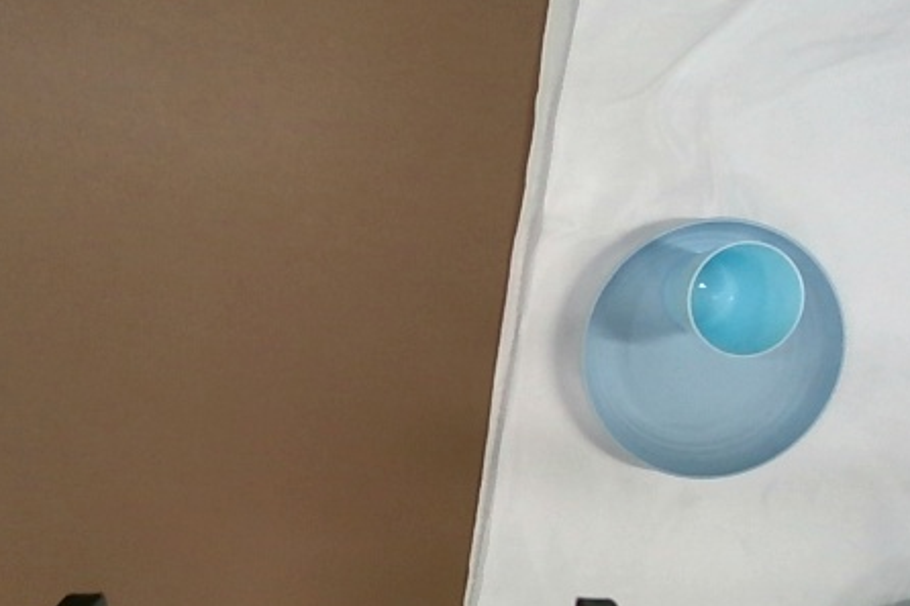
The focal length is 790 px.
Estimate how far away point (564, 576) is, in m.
0.646
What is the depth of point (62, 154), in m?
0.588
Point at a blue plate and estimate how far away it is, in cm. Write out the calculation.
Pixel: (660, 386)
Endpoints: (653, 468), (772, 229)
Apparent size = sqrt((772 - 653)**2 + (468 - 229)**2) = 267 px
Real size ~ 20.2 cm
Distance from the camera = focal length * real size / apparent size = 790 * 20.2 / 267 = 59.8 cm
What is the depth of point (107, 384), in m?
0.619
